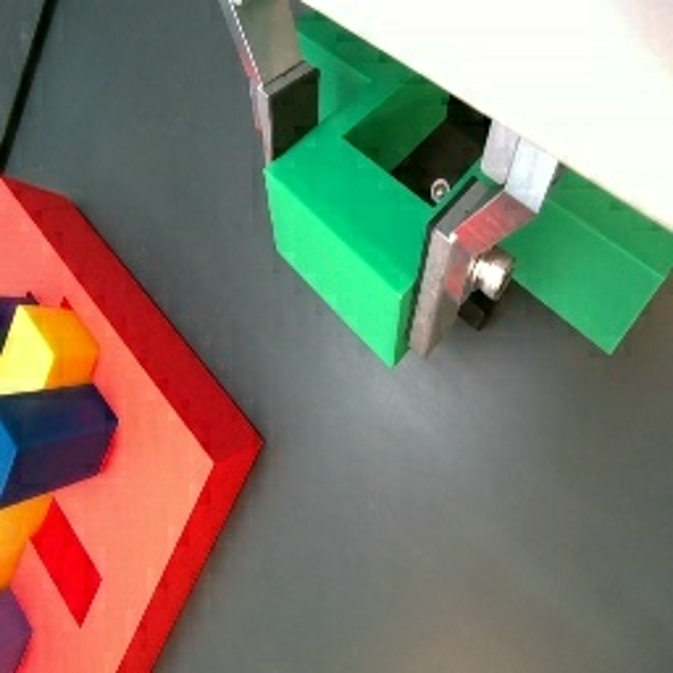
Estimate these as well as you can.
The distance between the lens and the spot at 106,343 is 10 inches.
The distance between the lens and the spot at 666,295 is 7 inches.
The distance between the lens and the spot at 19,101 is 14 inches.
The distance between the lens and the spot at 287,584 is 10 inches.
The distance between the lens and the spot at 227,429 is 10 inches.
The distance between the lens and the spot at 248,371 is 11 inches.
